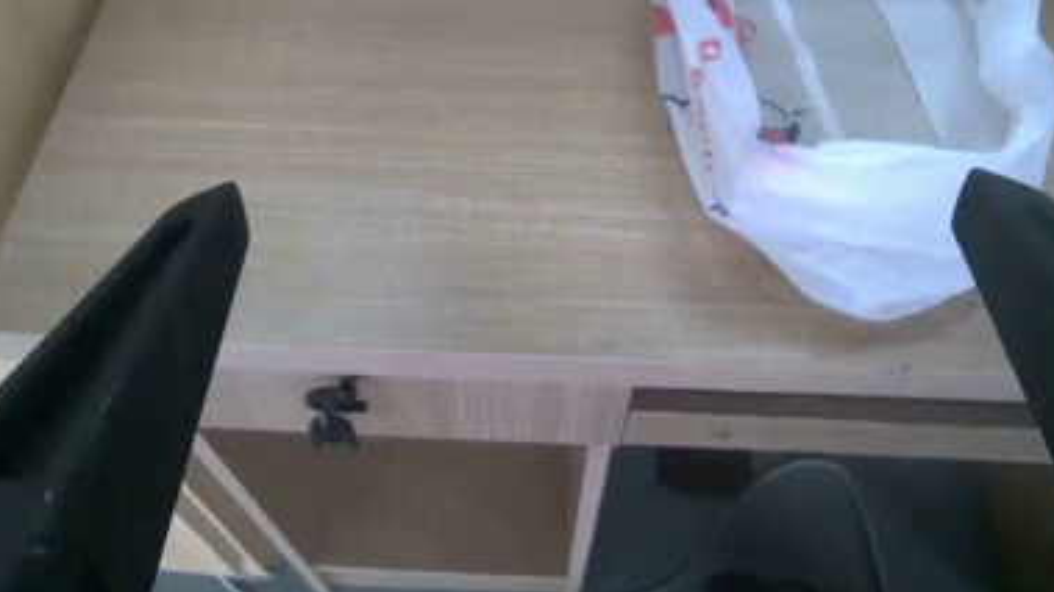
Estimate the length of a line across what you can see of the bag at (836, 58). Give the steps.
Physical size ≈ 20.8 cm
Endpoints: (663, 88), (1036, 24)
Apparent size = √((1036 − 663)² + (88 − 24)²) = 378 px
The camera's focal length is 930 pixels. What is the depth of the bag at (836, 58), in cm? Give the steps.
Depth = focal length × physical size ÷ apparent size = 930 × 20.8 ÷ 378 = 51.2 cm
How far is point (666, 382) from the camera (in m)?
0.43
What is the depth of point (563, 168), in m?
0.49
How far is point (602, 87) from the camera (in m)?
0.52
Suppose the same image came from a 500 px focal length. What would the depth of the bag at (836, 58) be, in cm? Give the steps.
Depth = focal length × physical size ÷ apparent size = 500 × 20.8 ÷ 378 = 27.5 cm
